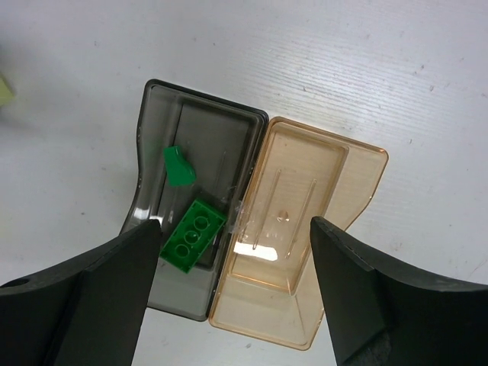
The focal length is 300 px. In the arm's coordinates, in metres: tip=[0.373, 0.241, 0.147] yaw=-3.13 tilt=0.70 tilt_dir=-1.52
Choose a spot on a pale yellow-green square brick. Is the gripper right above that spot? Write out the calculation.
Pale yellow-green square brick: at (5, 94)
Going straight down, the gripper lands at: (241, 195)
Gap right in the picture: about -0.193 m
Gap up in the picture: about 0.078 m
Picture right, in the arm's axes = (cos(yaw), sin(yaw)) = (cos(-3.13), sin(-3.13)) = (-1.000, -0.012)
Picture up, in the arm's axes = (-sin(yaw), cos(yaw)) = (0.012, -1.000)
Move = gap right * picture right + gap up * picture up = -0.193 * (-1.000, -0.012) + 0.078 * (0.012, -1.000) = (0.194, -0.076) m
Target = tip + move = (0.373, 0.241) + (0.194, -0.076) = (0.567, 0.165) m
Distance to move = sqrt(0.194^2 + (-0.076)^2) = 0.208 m
Lined up (within 0.02 m)? 0.208 >= 0.02, so no
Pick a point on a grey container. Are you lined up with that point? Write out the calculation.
Grey container: at (217, 133)
Going straight down, the gripper lands at: (241, 195)
Gap right in the picture: about -0.021 m
Gap up in the picture: about 0.044 m
Picture right, in the arm's axes = (cos(yaw), sin(yaw)) = (cos(-3.13), sin(-3.13)) = (-1.000, -0.012)
Picture up, in the arm's axes = (-sin(yaw), cos(yaw)) = (0.012, -1.000)
Move = gap right * picture right + gap up * picture up = -0.021 * (-1.000, -0.012) + 0.044 * (0.012, -1.000) = (0.022, -0.044) m
Target = tip + move = (0.373, 0.241) + (0.022, -0.044) = (0.395, 0.197) m
Distance to move = sqrt(0.022^2 + (-0.044)^2) = 0.049 m
Lined up (within 0.02 m)? 0.049 >= 0.02, so no
